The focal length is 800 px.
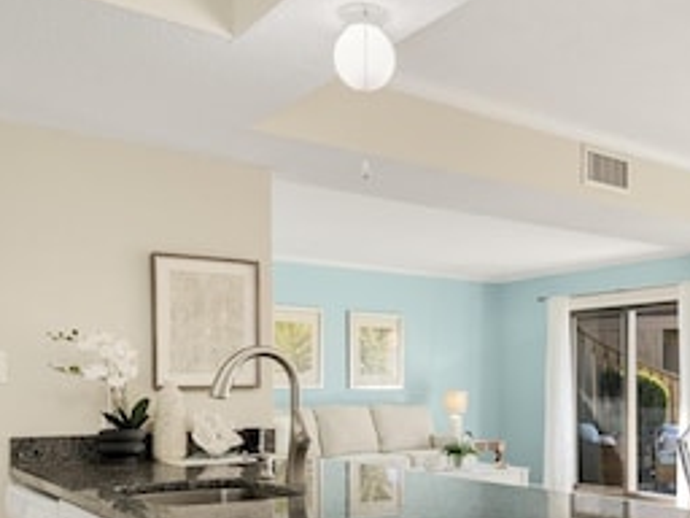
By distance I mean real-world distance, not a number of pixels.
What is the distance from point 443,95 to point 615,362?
15.2 feet

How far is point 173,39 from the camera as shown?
2.31m

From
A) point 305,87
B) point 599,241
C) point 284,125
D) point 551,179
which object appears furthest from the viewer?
point 599,241

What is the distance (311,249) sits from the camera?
7.10 meters

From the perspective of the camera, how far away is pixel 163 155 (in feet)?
11.2

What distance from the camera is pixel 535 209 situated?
3990 mm

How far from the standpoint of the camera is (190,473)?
102 inches

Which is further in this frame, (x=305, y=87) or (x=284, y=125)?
(x=284, y=125)

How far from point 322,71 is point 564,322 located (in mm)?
5656

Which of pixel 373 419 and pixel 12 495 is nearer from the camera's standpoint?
pixel 12 495

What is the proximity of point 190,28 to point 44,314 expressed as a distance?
1.36 meters

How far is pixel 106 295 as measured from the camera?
3.24m

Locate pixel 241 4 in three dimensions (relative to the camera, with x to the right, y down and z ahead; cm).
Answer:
(-24, -63, 222)

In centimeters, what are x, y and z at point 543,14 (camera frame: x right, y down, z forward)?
(66, -80, 266)

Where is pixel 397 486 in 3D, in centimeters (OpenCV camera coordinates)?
(14, 62, 214)

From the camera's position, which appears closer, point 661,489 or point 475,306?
point 661,489

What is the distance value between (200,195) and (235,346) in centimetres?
62

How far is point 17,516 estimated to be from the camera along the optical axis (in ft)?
9.18

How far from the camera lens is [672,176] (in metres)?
4.13

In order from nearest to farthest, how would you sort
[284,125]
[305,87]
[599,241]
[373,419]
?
[305,87] < [284,125] < [599,241] < [373,419]

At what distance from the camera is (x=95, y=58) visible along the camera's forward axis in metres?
2.47

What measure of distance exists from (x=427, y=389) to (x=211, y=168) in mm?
5142

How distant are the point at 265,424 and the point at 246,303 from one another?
0.52m
